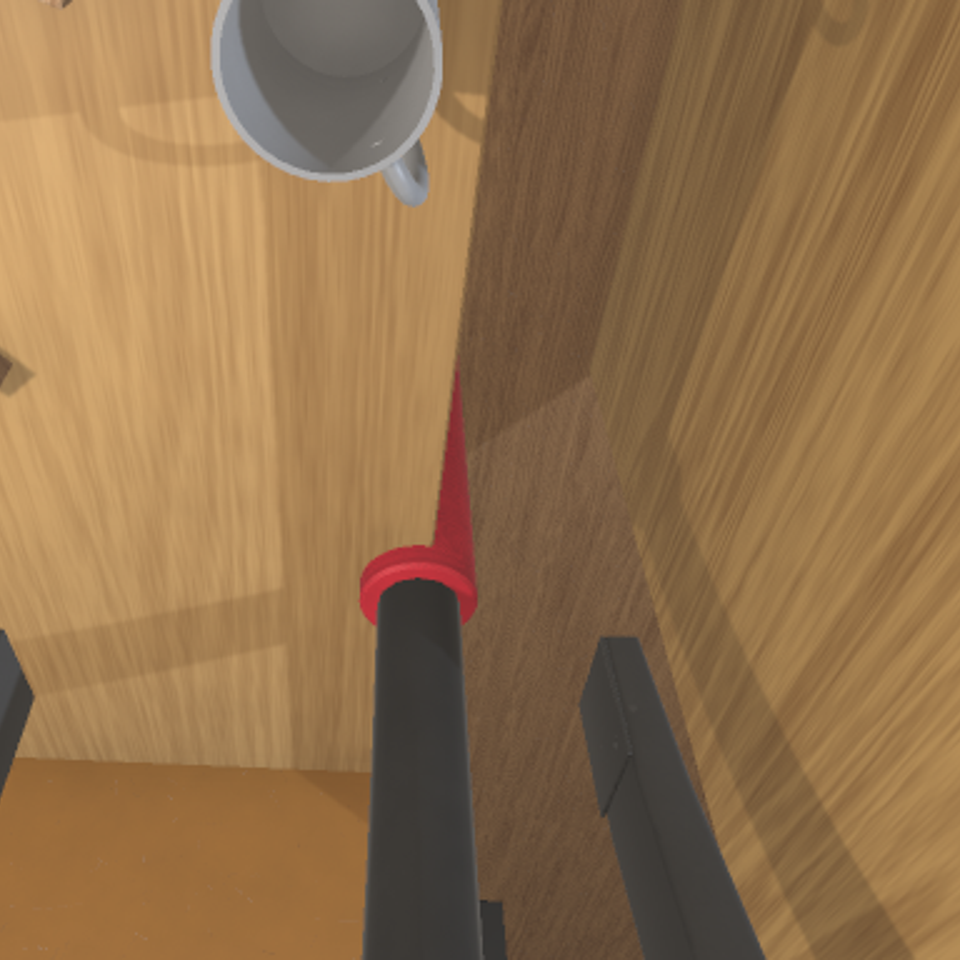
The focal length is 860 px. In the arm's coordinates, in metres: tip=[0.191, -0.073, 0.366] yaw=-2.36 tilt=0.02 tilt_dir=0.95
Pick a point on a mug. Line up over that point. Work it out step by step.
Mug: pixel (333, 86)
Going straight down, the gripper lands at: (369, 34)
Gap right in the image ≈ -0.016 m
Gap up in the image ≈ -0.019 m
Image right, in the arm's axes = (cos(yaw), sin(yaw)) = (cos(-2.36), sin(-2.36)) = (-0.710, -0.704)
Image up, in the arm's axes = (-sin(yaw), cos(yaw)) = (0.704, -0.710)
Move = gap right * image right + gap up * image up = -0.016 * (-0.710, -0.704) + (-0.019) * (0.704, -0.710) = (-0.002, 0.025) m
New position = tip + move = (0.191, -0.073) + (-0.002, 0.025) = (0.189, -0.048) m
Length of the move = sqrt((-0.002)^2 + 0.025^2) = 0.025 m
Lined up already (within 0.02 m)? 0.025 >= 0.02, so no
